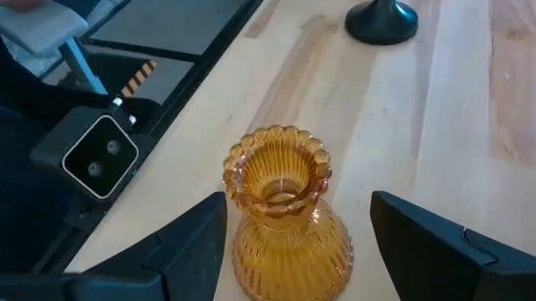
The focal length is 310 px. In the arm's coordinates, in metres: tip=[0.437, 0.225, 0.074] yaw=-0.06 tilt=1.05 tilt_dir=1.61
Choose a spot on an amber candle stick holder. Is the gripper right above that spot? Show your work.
Amber candle stick holder: pixel (291, 254)
Spot straight below the gripper: (307, 209)
Offset right in the picture ~ -0.010 m
Offset up in the picture ~ 0.002 m
Picture right, in the arm's axes = (cos(yaw), sin(yaw)) = (cos(-0.06), sin(-0.06)) = (0.998, -0.060)
Picture up, in the arm's axes = (-sin(yaw), cos(yaw)) = (0.060, 0.998)
Move = offset right * picture right + offset up * picture up = -0.010 * (0.998, -0.060) + 0.002 * (0.060, 0.998) = (-0.010, 0.003) m
New position = tip + move = (0.437, 0.225) + (-0.010, 0.003) = (0.427, 0.228) m
Length of the move = sqrt((-0.010)**2 + 0.003**2) = 0.010 m
Lined up (within 0.02 m)? 0.010 < 0.02, so yes
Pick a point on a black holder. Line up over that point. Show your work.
Black holder: pixel (381, 22)
Spot straight below the gripper: (307, 209)
Offset right in the picture ~ 0.076 m
Offset up in the picture ~ 0.223 m
Picture right, in the arm's axes = (cos(yaw), sin(yaw)) = (cos(-0.06), sin(-0.06)) = (0.998, -0.060)
Picture up, in the arm's axes = (-sin(yaw), cos(yaw)) = (0.060, 0.998)
Move = offset right * picture right + offset up * picture up = 0.076 * (0.998, -0.060) + 0.223 * (0.060, 0.998) = (0.089, 0.218) m
New position = tip + move = (0.437, 0.225) + (0.089, 0.218) = (0.526, 0.443) m
Length of the move = sqrt(0.089**2 + 0.218**2) = 0.235 m
Lined up to begin with (within 0.02 m)? 0.235 >= 0.02, so no
